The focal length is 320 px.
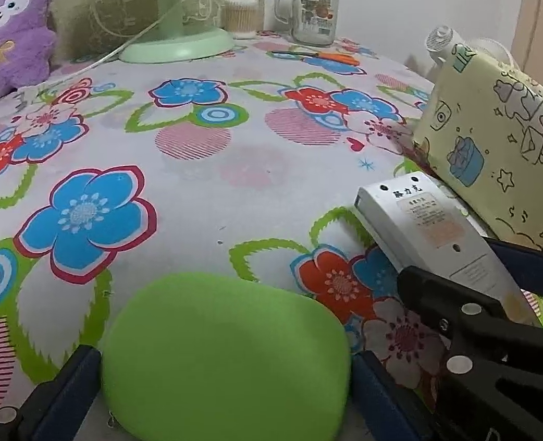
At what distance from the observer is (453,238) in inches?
5.10

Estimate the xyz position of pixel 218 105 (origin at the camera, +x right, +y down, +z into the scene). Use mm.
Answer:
(-44, -103, 269)

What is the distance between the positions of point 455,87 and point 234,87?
206 millimetres

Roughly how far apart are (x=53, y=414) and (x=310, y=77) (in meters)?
0.377

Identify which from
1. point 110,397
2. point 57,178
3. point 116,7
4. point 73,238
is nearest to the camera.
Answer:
point 110,397

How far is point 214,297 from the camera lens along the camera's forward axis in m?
0.116

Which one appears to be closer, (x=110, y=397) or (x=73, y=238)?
(x=110, y=397)

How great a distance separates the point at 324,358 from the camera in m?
0.103

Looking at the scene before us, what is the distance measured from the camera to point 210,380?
0.306 feet

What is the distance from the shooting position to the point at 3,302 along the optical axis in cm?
11.2

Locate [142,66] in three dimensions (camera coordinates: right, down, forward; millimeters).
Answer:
(-156, -203, 355)

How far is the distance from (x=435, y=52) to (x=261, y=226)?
0.750 metres

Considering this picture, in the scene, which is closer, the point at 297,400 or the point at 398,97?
the point at 297,400

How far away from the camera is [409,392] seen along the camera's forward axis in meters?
0.077

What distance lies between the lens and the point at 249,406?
0.089 metres

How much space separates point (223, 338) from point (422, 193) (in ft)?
0.382

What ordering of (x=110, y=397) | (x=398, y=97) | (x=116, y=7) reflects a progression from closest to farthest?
(x=110, y=397)
(x=398, y=97)
(x=116, y=7)

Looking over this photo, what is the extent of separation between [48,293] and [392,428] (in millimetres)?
149

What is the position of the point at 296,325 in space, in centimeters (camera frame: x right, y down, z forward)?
(1.0, 3.8, 11.2)

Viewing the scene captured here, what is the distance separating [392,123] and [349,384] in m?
0.250

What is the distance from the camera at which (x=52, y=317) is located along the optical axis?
0.113 meters

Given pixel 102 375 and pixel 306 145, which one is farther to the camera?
pixel 306 145

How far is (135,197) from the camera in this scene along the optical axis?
0.564ft
